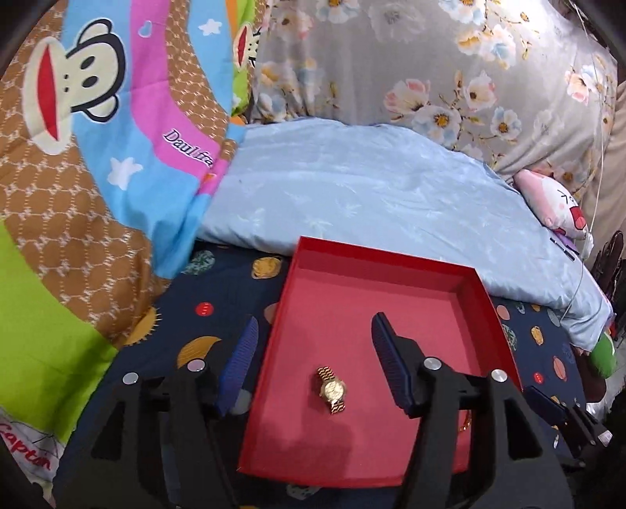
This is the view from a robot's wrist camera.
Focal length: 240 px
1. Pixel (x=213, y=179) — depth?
35.8 cm.
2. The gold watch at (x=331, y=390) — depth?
17.5 cm.
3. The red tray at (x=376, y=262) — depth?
28.3 cm.
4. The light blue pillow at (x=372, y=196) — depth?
42.2 cm.
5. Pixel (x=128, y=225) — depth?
23.8 cm.
